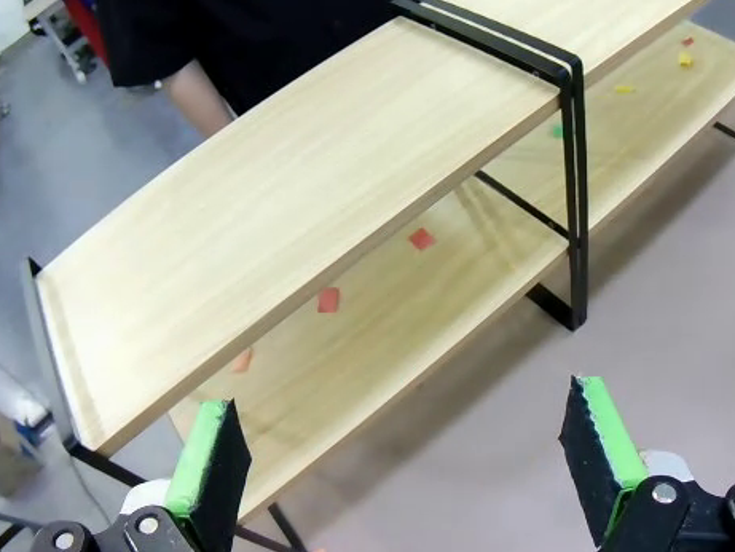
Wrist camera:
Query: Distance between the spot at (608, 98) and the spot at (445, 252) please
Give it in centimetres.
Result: roughly 28.1 cm
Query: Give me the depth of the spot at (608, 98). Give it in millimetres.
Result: roughly 609 mm
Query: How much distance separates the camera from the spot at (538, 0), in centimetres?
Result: roughly 44.7 cm
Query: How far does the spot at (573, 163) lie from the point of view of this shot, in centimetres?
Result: roughly 42.2 cm
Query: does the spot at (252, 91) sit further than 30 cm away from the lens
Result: yes
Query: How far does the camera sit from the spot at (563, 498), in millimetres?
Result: roughly 533 mm
